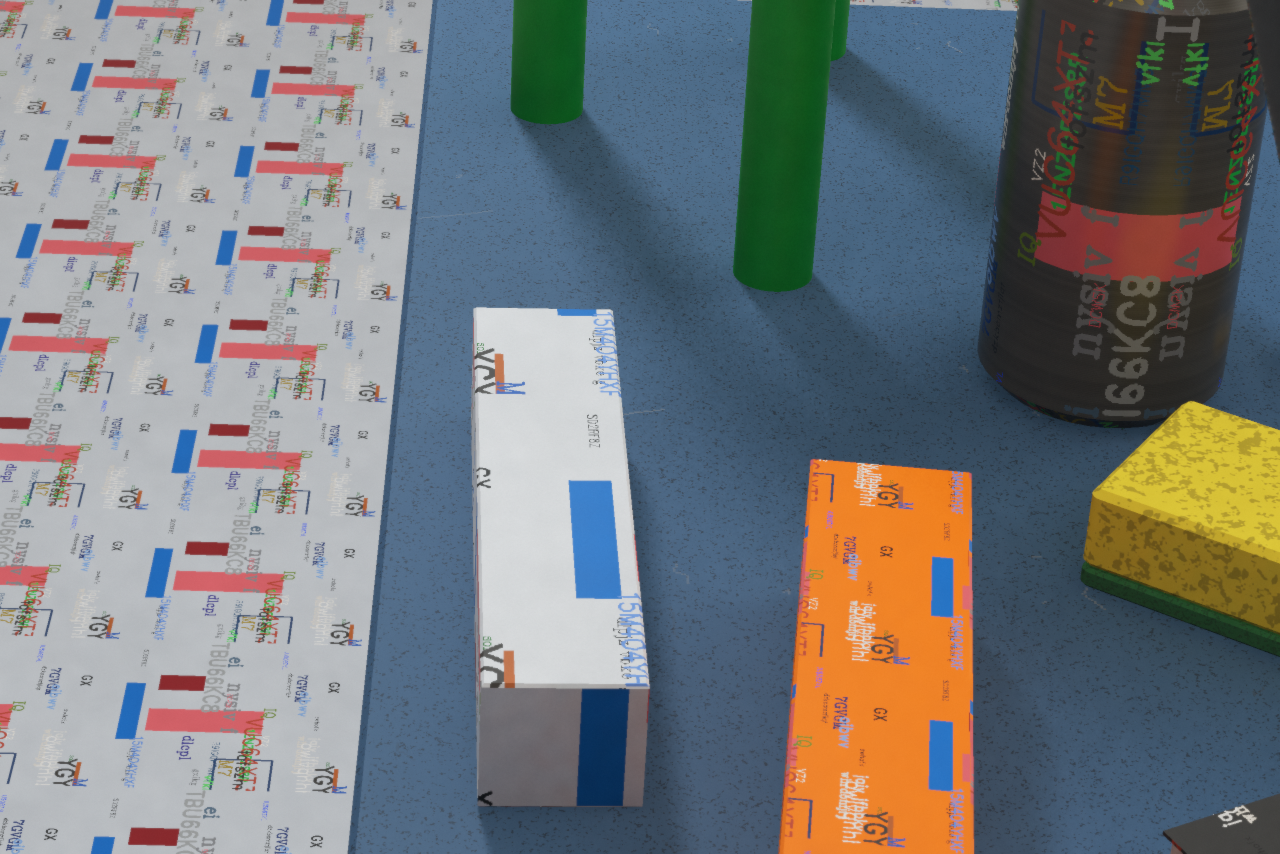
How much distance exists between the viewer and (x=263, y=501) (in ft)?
8.193

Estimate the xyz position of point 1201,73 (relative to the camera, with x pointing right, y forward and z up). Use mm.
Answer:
(154, 864, 97)

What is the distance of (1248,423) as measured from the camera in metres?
0.873

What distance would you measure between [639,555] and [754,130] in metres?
0.171

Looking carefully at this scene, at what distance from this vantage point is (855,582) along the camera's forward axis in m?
0.771

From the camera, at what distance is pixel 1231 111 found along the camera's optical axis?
2.873ft

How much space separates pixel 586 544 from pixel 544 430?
56 millimetres

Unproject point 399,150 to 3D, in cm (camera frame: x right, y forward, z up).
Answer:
(-23.3, 305.4, 26.8)

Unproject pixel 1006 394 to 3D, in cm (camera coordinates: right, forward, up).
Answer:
(11.0, 94.2, 1.0)

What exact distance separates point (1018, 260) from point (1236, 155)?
0.070 metres

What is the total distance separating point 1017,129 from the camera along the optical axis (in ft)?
2.949

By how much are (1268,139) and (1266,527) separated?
31.2cm

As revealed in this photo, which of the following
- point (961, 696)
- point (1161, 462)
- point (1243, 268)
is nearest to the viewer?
point (961, 696)

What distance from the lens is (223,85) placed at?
3162 millimetres

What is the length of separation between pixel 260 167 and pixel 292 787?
0.972 meters

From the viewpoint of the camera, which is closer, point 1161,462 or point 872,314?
point 1161,462

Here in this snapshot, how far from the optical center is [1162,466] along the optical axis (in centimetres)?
85.1

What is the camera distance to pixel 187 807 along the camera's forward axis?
2157mm

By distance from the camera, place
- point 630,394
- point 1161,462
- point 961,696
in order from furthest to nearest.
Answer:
point 630,394, point 1161,462, point 961,696

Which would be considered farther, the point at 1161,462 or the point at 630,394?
the point at 630,394

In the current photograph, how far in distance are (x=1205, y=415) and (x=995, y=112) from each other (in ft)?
0.865

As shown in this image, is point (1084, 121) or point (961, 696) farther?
point (1084, 121)

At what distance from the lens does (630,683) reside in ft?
2.433
